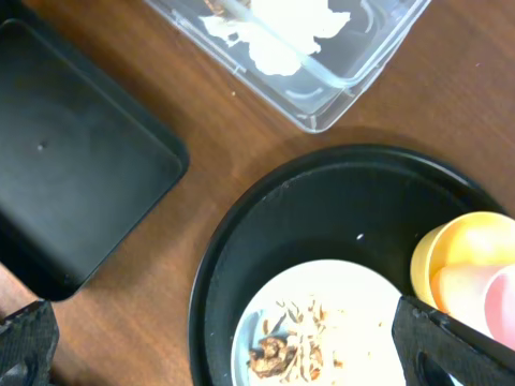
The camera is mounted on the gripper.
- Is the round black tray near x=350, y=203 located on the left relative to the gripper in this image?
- no
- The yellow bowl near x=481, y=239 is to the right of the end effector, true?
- yes
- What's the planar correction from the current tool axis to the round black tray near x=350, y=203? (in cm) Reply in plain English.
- Shift 12.8 centimeters right and 9.7 centimeters down.
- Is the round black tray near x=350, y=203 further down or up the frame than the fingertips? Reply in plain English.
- The round black tray near x=350, y=203 is further up in the frame.
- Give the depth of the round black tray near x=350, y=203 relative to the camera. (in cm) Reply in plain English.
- It's about 36.5 centimeters away.
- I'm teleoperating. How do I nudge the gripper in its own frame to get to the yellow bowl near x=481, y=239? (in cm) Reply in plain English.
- Move the gripper 24.9 centimeters right, 11.8 centimeters down and 21.5 centimeters forward.
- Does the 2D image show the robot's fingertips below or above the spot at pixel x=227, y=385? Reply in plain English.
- In the 2D image, the robot's fingertips are above the spot at pixel x=227, y=385.
